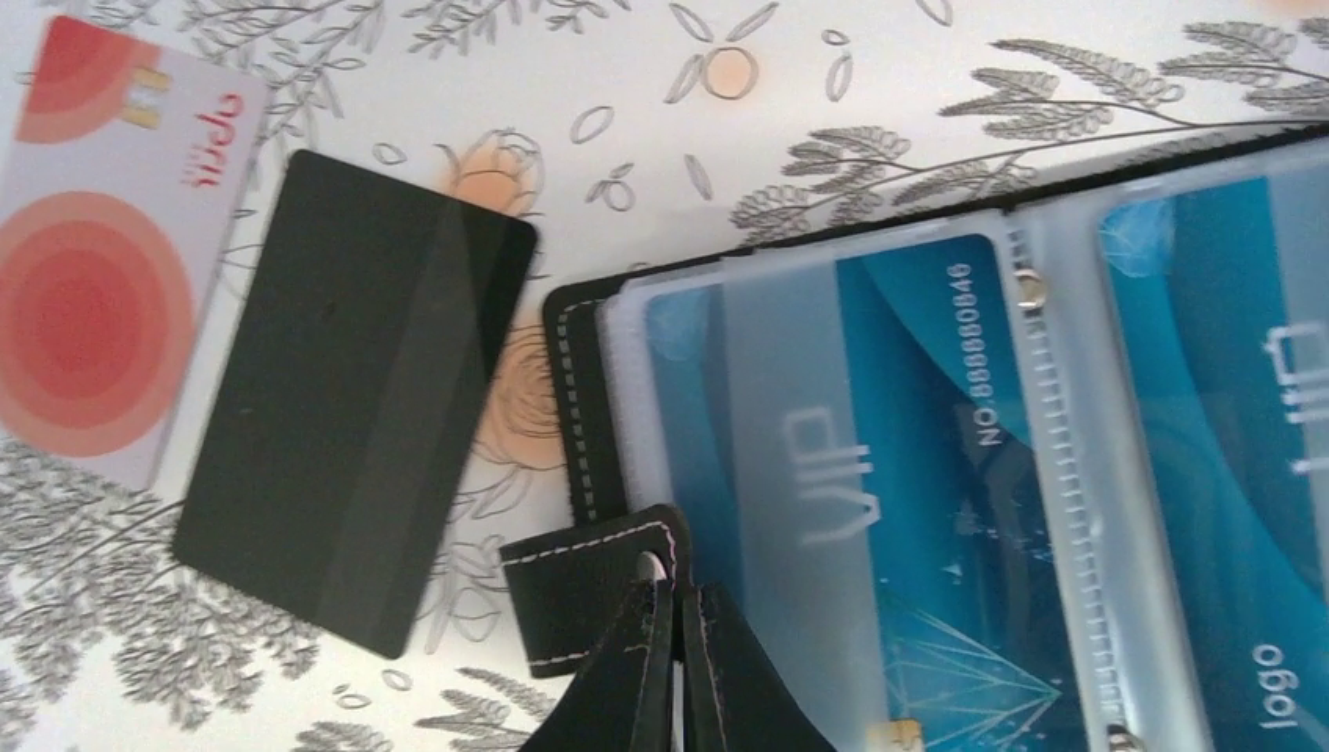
If the blue VIP credit card at [1215, 251] and the black card at [389, 274] swapped places, would the blue VIP credit card at [1215, 251] end up farther right in the picture?
Answer: no
If the blue VIP credit card at [1215, 251]'s image x-coordinate (increasing rightward) were mistakenly reported using the black card at [389, 274]'s, would the value be too small or too large?
Answer: too small
